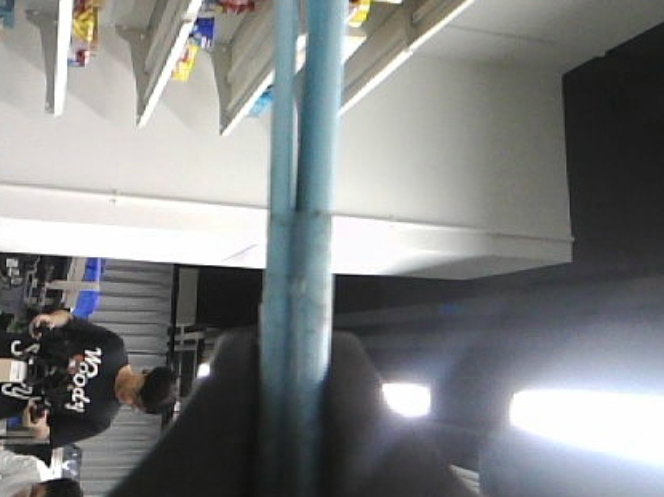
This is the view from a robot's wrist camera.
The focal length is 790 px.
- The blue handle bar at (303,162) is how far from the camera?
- Around 10.3cm
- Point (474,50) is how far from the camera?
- Around 313.2cm
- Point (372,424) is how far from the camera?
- Around 9.3cm
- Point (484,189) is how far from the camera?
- Around 317.9cm
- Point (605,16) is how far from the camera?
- Around 283.3cm
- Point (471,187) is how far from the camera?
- Around 315.8cm
